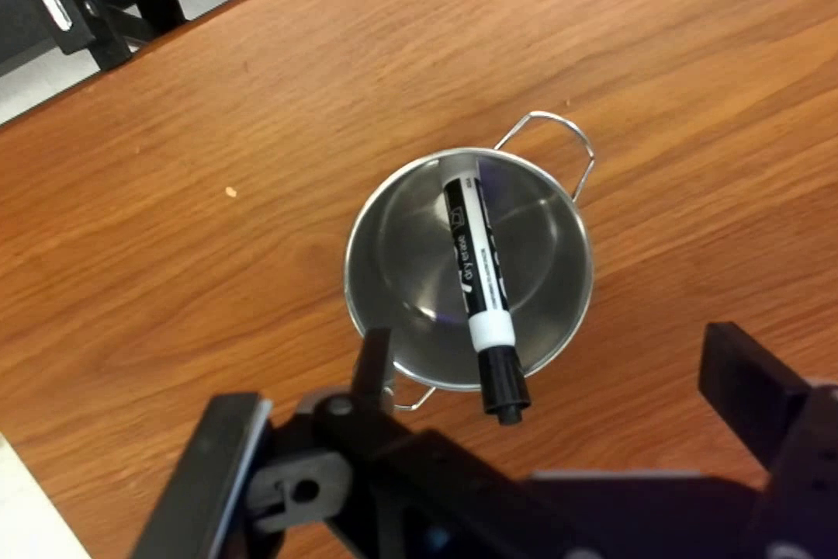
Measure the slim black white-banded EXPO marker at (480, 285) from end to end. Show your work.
Real size ≈ 11.3 cm
Edges: (452, 155), (511, 423)
Size in pixels = √((511 - 452)² + (423 - 155)²) = 274 px
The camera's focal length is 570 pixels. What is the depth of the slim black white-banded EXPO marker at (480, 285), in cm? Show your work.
Distance from the camera = focal length · real size / size in pixels = 570 · 11.3 / 274 = 23.5 cm
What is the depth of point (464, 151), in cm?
20.7
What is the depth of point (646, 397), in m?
0.313
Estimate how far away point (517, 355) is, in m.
0.236
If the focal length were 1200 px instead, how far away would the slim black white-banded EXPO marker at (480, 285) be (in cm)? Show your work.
Distance from the camera = focal length · real size / size in pixels = 1200 · 11.3 / 274 = 49.5 cm
